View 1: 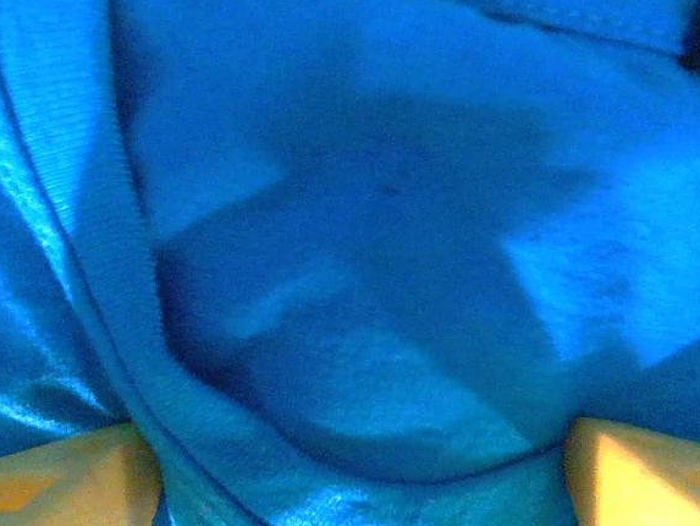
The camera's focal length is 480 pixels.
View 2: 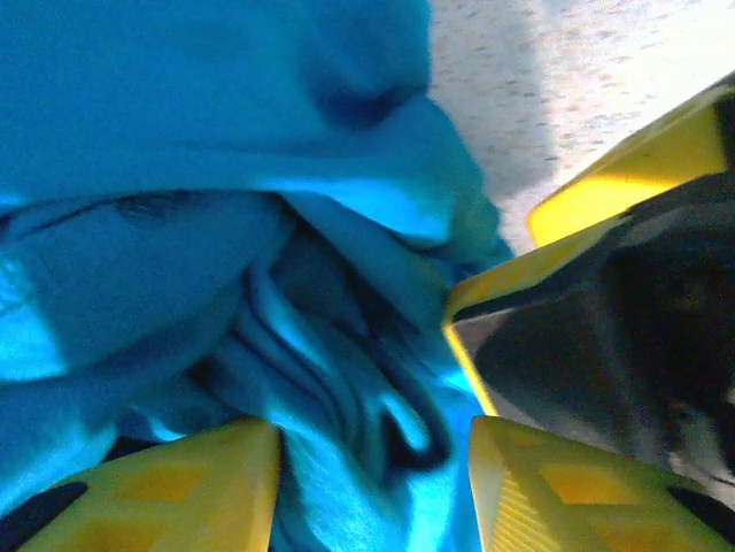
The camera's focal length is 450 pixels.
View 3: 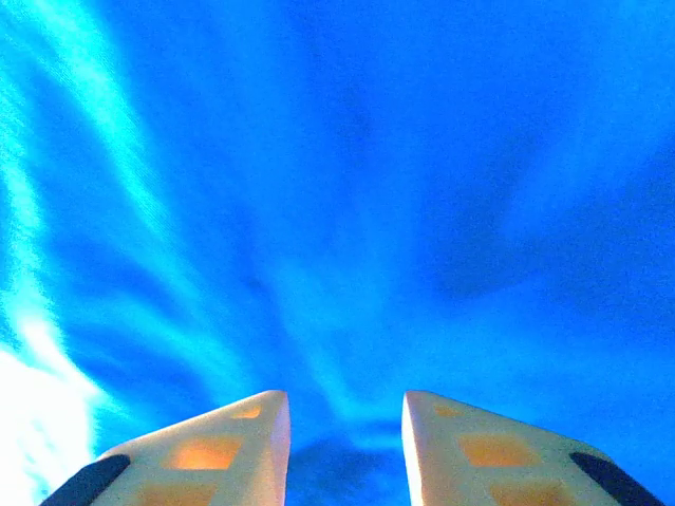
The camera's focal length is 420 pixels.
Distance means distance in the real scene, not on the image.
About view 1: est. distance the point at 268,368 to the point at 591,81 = 0.075 m
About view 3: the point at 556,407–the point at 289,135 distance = 0.107 m
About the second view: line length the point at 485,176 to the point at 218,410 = 0.131 m
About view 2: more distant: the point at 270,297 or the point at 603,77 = the point at 603,77
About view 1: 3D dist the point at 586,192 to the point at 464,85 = 0.027 m
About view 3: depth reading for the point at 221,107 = 0.103 m
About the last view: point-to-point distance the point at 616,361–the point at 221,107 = 0.122 m
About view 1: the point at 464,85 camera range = 0.079 m
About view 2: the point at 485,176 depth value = 0.174 m
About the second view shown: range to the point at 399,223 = 0.109 m
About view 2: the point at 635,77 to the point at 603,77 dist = 0.016 m
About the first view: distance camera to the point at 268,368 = 0.087 m
